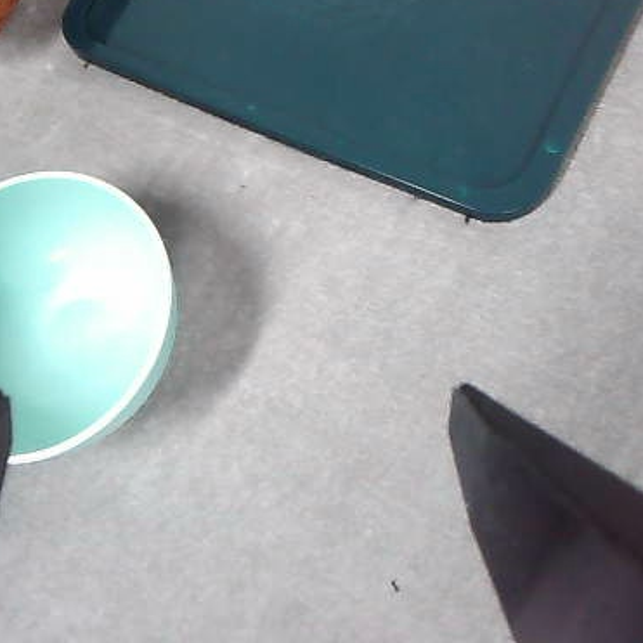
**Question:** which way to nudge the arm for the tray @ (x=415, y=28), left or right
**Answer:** right

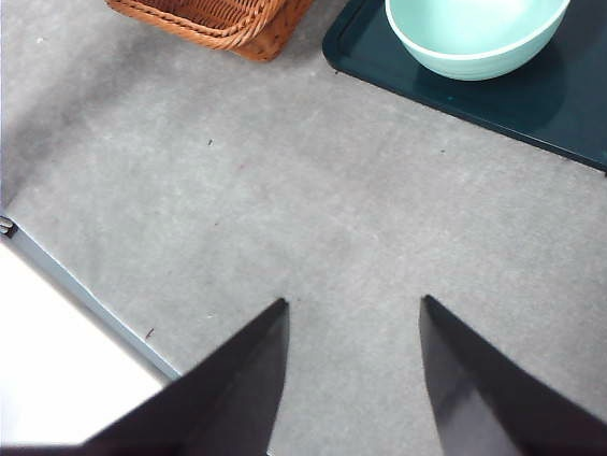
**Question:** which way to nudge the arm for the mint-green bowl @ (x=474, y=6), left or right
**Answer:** right

